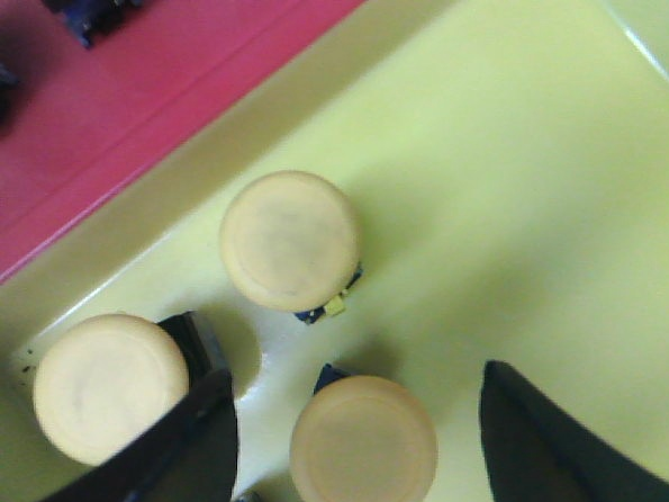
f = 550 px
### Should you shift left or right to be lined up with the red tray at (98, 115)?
Left

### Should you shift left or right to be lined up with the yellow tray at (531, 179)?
Right

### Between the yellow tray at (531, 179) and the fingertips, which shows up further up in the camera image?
The yellow tray at (531, 179)

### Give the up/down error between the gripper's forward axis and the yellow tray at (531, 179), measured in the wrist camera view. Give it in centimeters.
Up by 2.1 cm

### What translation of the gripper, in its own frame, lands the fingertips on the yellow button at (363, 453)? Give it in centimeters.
Left by 0.1 cm / down by 2.6 cm / forward by 1.8 cm

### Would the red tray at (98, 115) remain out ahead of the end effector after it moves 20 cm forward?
Nope

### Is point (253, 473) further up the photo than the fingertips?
Nope

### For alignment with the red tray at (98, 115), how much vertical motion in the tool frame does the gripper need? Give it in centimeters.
Up by 4.5 cm

